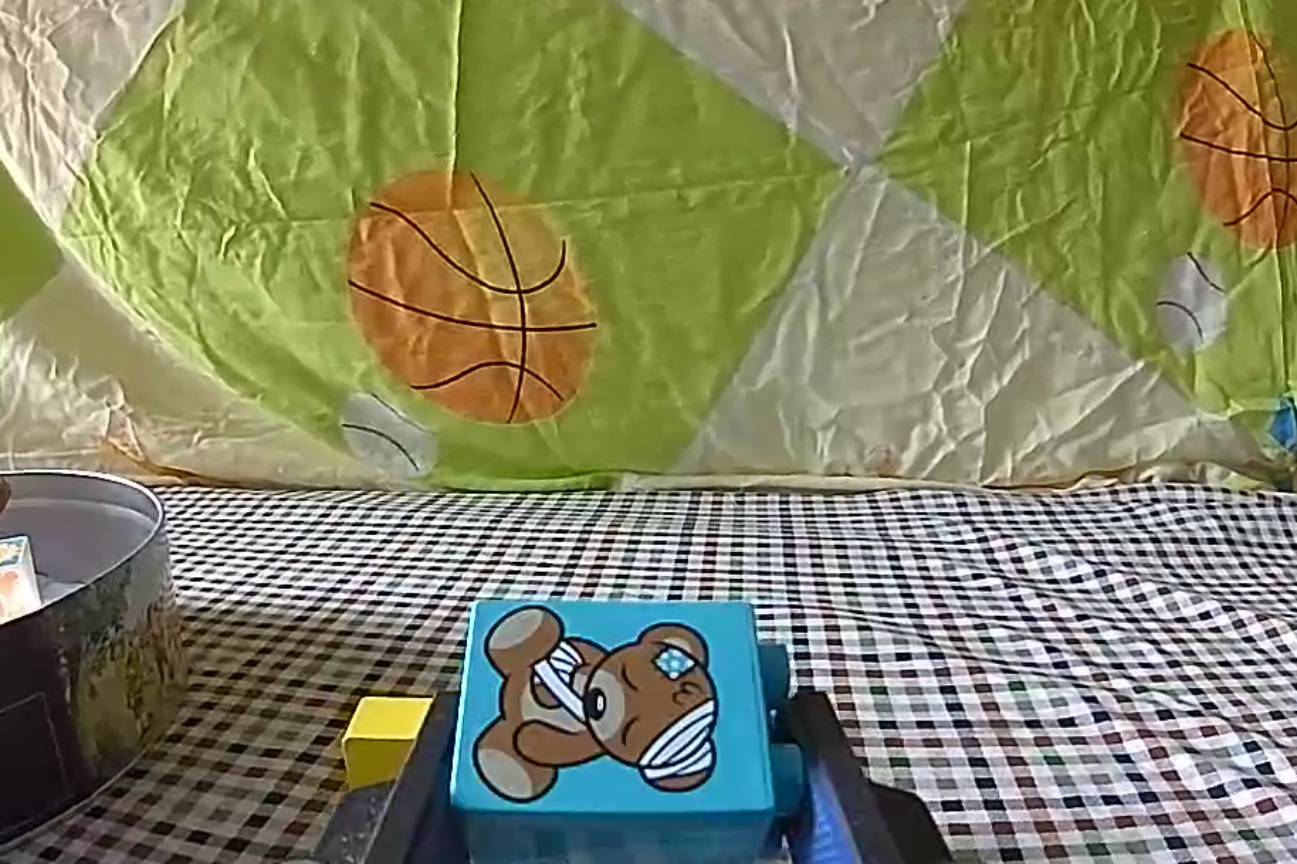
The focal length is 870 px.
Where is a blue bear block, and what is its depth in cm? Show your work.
Pixel: (610, 763)
Edge pixels: (456, 750), (771, 750)
Size in pixels = 771 − 456 = 315 px
Real size ≈ 3.6 cm
Distance from the camera = focal length × real size / size in pixels = 870 × 3.6 / 315 = 9.9 cm
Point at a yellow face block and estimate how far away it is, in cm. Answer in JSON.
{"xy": [382, 725], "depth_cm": 23.6}
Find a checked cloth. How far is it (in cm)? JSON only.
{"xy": [1178, 700], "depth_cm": 27.8}
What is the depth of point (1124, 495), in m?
0.50
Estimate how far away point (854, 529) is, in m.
0.49
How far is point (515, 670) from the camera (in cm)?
10.6
